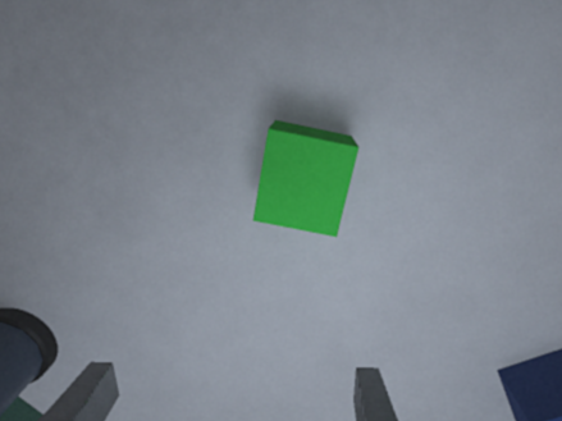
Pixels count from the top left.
Measure the spot at pixel [128, 103] to the box at [305, 178], straight line. Answer in cm. Answer: Around 18 cm.
Measure the spot at pixel [214, 310] to the spot at pixel [371, 59], straight line. Answer in cm. Answer: Around 29 cm.
Measure the spot at pixel [328, 91] to the spot at pixel [160, 7], straight line. Answer in cm. Answer: Around 15 cm.
Measure the spot at pixel [63, 289] to the spot at pixel [469, 408], straight line. Answer in cm. Answer: Around 47 cm.
So how far away from us is the spot at pixel [371, 59] in this picture (cm)? Answer: Roughly 33 cm.
Which is further into the scene, the spot at pixel [63, 289] or the box at [305, 178]? Answer: It would be the spot at pixel [63, 289].
